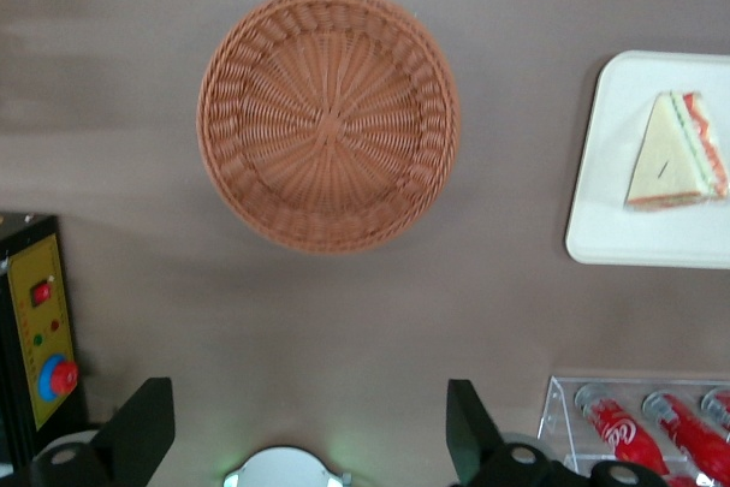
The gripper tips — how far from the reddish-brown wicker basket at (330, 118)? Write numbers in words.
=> four hundred thirty-eight millimetres
